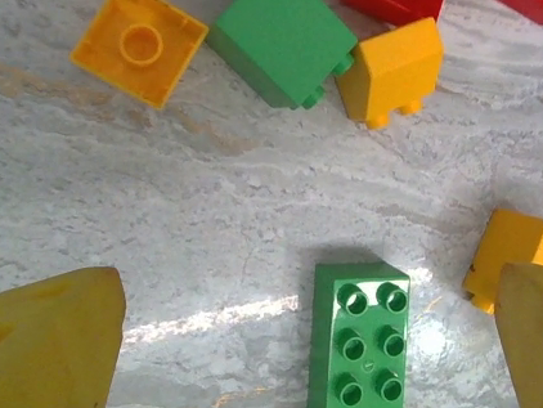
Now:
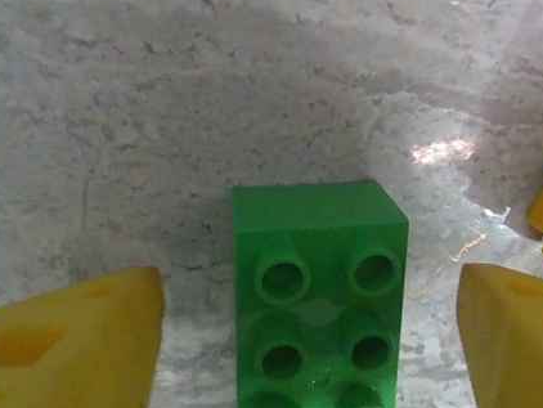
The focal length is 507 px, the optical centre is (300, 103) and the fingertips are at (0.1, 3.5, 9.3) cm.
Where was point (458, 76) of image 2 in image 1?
[425, 208]
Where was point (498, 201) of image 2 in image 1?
[447, 276]
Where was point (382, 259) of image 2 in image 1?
[401, 294]
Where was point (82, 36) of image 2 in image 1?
[254, 184]
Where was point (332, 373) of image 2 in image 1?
[374, 362]
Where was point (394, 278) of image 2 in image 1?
[406, 305]
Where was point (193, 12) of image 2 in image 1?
[305, 174]
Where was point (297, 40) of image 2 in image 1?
[351, 188]
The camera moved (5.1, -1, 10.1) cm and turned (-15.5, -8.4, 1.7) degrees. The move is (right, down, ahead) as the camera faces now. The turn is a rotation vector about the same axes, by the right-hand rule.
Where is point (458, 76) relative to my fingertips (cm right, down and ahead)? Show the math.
Match in image 1: (425, 208)
Lens distortion: small
Corrected for the turn = (425, 208) rotated by (15.5, 8.4, -1.7) degrees = (506, 66)
Parallax in x = 506 - 458 = 48 px
Pixels from centre = 506 - 300 = 206 px
Depth = (focal length * move right - pixels from centre * move ahead) / parallax = (507 * 5.1 - 206 * 10.1) / 48 = (2585.7 - 2080.6) / 48 = 505.1 / 48 = 10.5 cm
Right of the camera = (x - centre x) * depth / focal length = (458 - 300) * 10.5 / 507 = 3.3 cm
Down from the camera = (y - centre y) * depth / focal length = (76 - 103) * 10.5 / 507 = -0.6 cm
From the fingertips = (right, down, depth) - fingertips = (3.3, -0.6, 10.5) - (0.1, 3.5, 9.3) = (3.2, -4.1, 1.2) cm
Is that point where the fingertips would close? no
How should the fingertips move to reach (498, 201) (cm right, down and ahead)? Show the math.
Match in image 1: (447, 276)
Lens distortion: small
Corrected for the turn = (447, 276) rotated by (15.5, 8.4, -1.7) degrees = (525, 132)
Parallax in y = 132 - 201 = -69 px
Pixels from centre = 132 - 103 = 29 px
Depth = (focal length * move down - pixels from centre * move ahead) / parallax = (507 * (-1) - 29 * 10.1) / (-69) = (-507 - 292.9) / (-69) = -799.9 / (-69) = 11.6 cm
Right of the camera = (x - centre x) * depth / focal length = (498 - 300) * 11.6 / 507 = 4.5 cm
Down from the camera = (y - centre y) * depth / focal length = (201 - 103) * 11.6 / 507 = 2.2 cm
From the fingertips = (right, down, depth) - fingertips = (4.5, 2.2, 11.6) - (0.1, 3.5, 9.3) = (4.4, -1.3, 2.3) cm
Is that point where the fingertips would close? no
